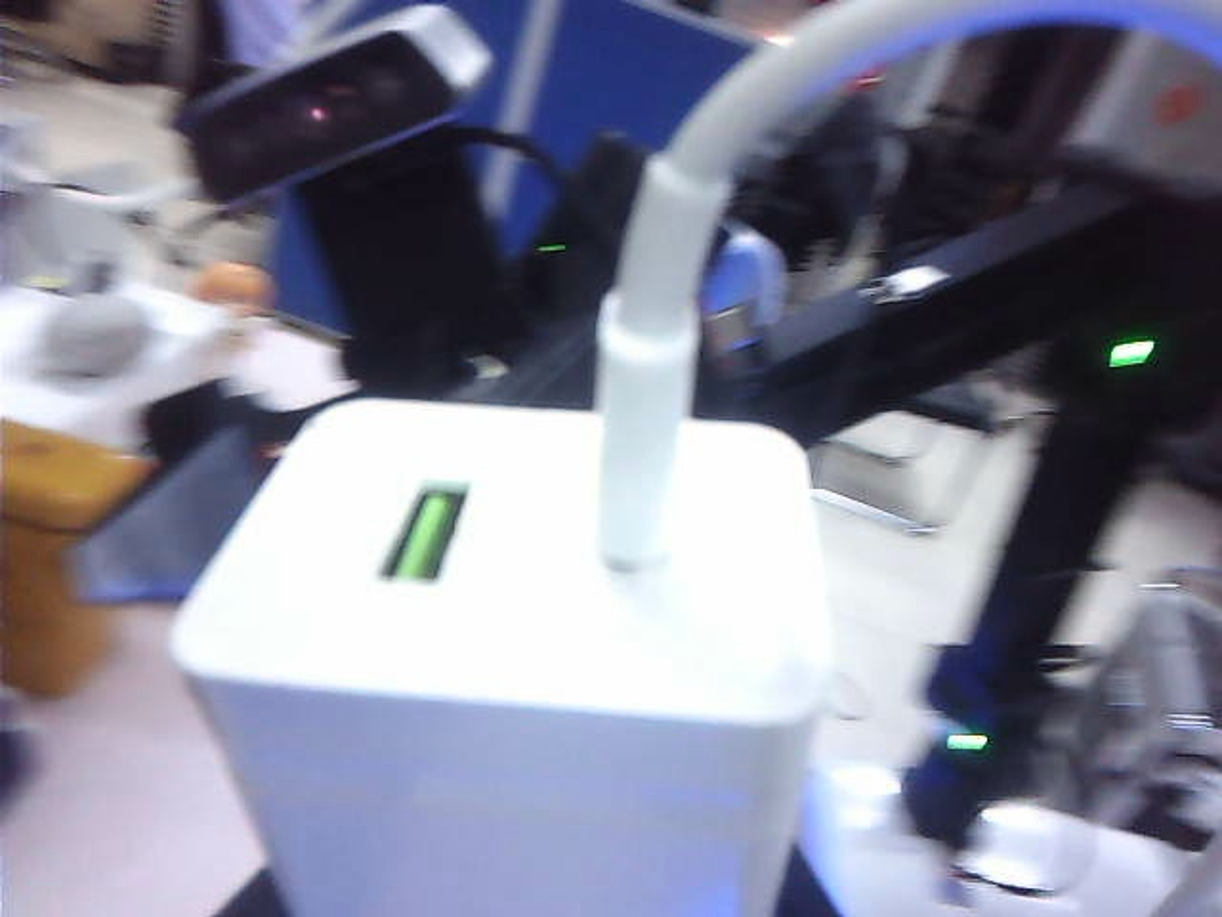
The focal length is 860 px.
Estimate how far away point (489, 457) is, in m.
0.07
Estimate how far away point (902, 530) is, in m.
2.48
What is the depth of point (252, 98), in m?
0.21
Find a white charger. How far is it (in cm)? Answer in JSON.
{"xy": [506, 652], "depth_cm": 5.8}
